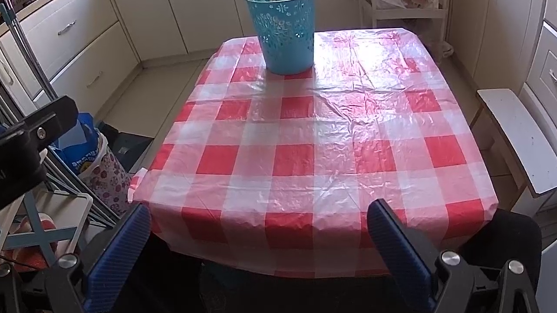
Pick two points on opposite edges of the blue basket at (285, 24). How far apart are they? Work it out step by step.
Physical size ≈ 10.7 cm
Edges: (256, 31), (314, 27)
Size in pixels = √((314 − 256)² + (31 − 27)²) = 58 px
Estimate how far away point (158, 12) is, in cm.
134.4
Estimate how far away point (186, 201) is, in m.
0.338
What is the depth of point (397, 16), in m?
0.890
